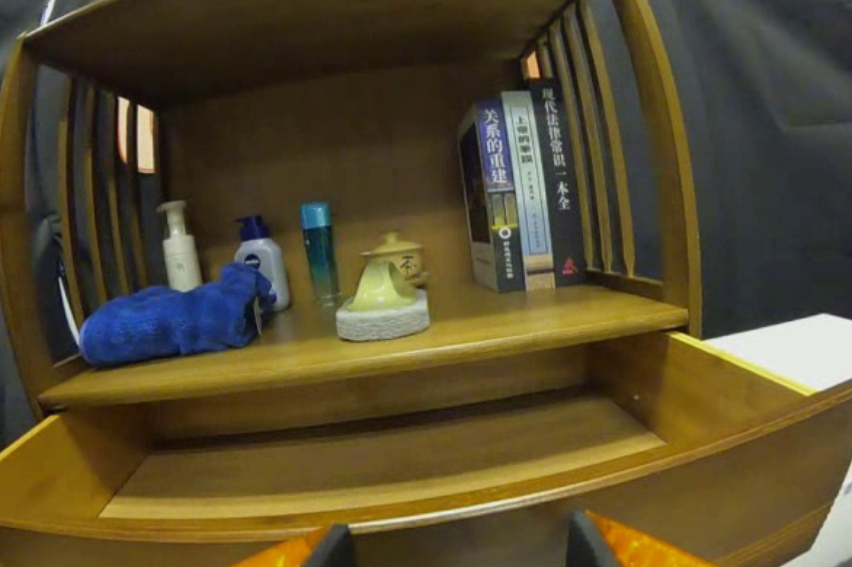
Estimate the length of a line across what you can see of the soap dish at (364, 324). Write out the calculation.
True span ≈ 7.2 cm
Opposite edges: (336, 327), (427, 310)
Apparent span = √((427 - 336)² + (327 - 310)²) = 93 px
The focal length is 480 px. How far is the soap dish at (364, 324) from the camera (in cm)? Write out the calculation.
Depth = focal length × true span / apparent span = 480 × 7.2 / 93 = 37.2 cm
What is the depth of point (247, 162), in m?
0.594
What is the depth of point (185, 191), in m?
0.587
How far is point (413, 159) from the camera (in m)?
0.631
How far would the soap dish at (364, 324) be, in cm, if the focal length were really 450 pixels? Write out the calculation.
Depth = focal length × true span / apparent span = 450 × 7.2 / 93 = 34.8 cm
